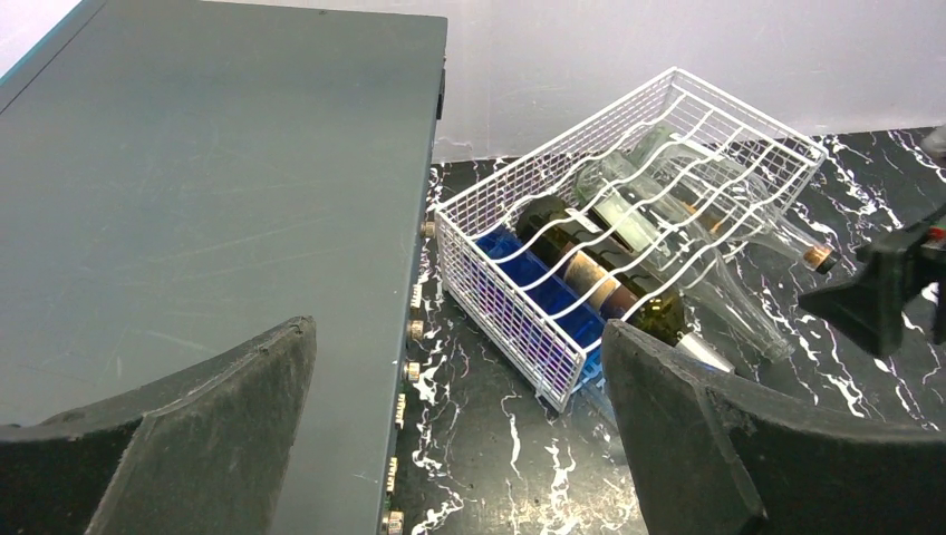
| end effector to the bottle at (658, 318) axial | 7.7 inches |
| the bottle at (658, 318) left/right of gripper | Right |
